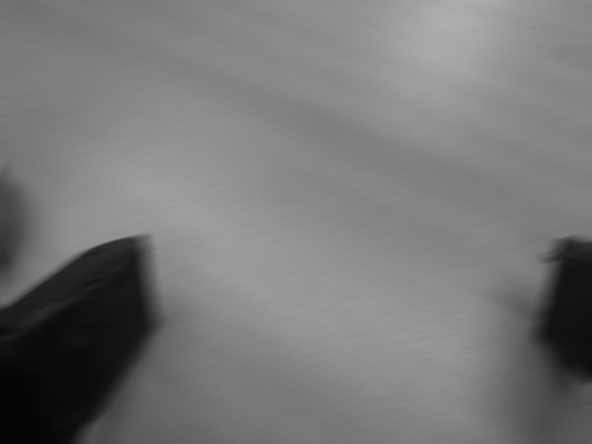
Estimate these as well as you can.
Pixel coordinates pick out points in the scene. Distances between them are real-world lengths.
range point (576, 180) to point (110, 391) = 0.129 m
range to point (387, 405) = 0.089 m
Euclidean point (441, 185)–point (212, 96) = 0.077 m
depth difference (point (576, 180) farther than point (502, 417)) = 0.026 m
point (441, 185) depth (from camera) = 0.114 m
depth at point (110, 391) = 0.072 m
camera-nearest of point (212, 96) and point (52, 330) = point (52, 330)
